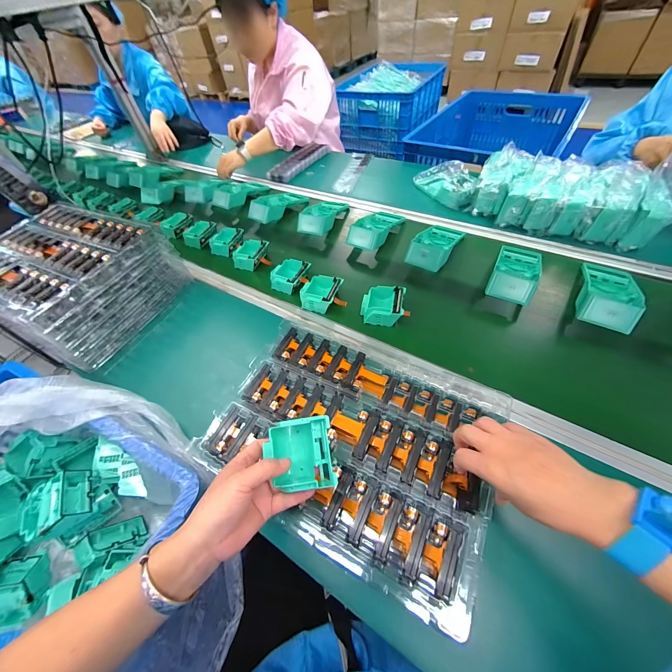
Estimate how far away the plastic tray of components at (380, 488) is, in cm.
40.2
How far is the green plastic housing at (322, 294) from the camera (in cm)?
59.7
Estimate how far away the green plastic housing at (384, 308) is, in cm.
55.8
